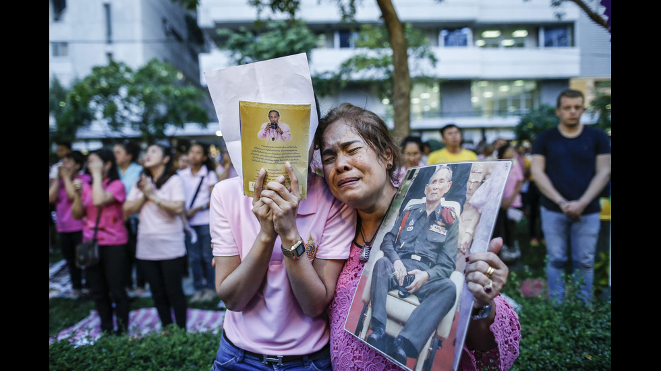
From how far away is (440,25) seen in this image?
91.4 ft

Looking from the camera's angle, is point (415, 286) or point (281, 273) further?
point (281, 273)

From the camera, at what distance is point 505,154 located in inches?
281

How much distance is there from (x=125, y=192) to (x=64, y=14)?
2835 centimetres

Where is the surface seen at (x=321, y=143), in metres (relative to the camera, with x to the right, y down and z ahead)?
(-0.04, -0.18, 1.69)

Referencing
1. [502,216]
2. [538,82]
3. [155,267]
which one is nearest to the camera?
[155,267]

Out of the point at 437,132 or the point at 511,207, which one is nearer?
the point at 511,207

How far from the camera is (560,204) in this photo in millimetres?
4035

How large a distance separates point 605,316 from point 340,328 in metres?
2.39

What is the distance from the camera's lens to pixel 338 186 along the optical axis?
1.60 metres

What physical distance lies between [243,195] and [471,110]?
29294 millimetres

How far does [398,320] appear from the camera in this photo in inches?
51.3

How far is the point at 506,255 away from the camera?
272 inches

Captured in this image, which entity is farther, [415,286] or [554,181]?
[554,181]

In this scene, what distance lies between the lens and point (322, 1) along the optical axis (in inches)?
251

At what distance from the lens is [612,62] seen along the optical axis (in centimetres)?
166

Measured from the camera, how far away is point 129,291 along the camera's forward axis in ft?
20.0

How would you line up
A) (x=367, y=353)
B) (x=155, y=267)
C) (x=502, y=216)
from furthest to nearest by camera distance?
(x=502, y=216) → (x=155, y=267) → (x=367, y=353)

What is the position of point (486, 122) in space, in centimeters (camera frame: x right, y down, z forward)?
(1131, -454, 2833)

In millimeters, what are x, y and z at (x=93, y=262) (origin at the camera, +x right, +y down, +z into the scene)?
(-2503, 812, 4129)

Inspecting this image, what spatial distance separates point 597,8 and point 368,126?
397cm

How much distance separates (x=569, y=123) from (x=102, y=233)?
507cm

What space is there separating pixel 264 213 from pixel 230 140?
329mm
